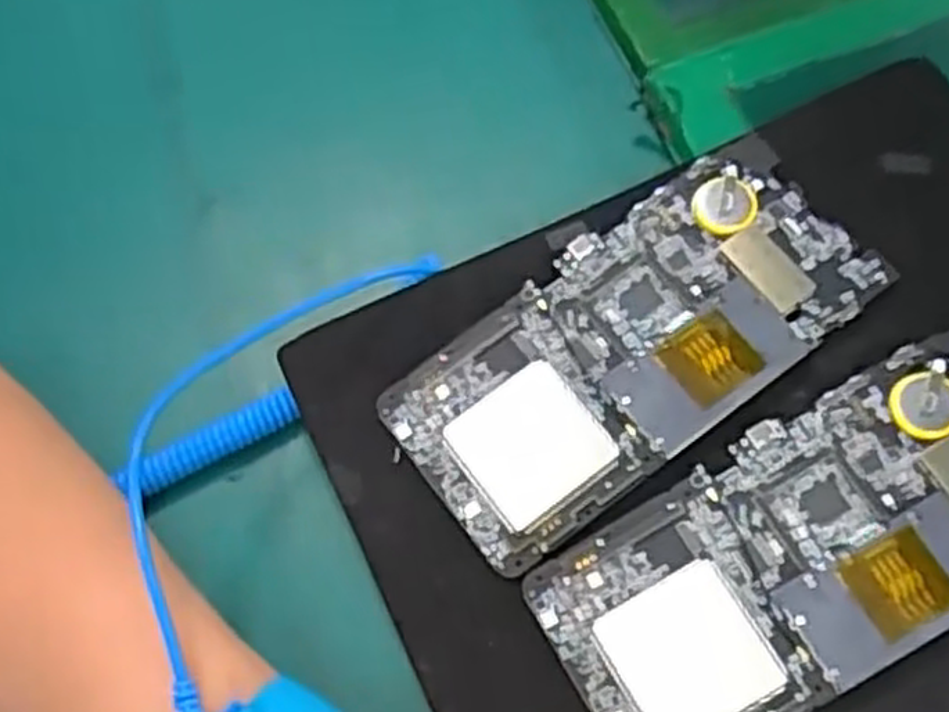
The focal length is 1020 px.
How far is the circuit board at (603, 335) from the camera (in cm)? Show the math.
Edges: (434, 494), (808, 202)
Physical size ~ 15.1 cm
Size in the image = sqrt((808 - 434)**2 + (494 - 202)**2) = 474 px
Depth = focal length * physical size / size in the image = 1020 * 15.1 / 474 = 32.5 cm
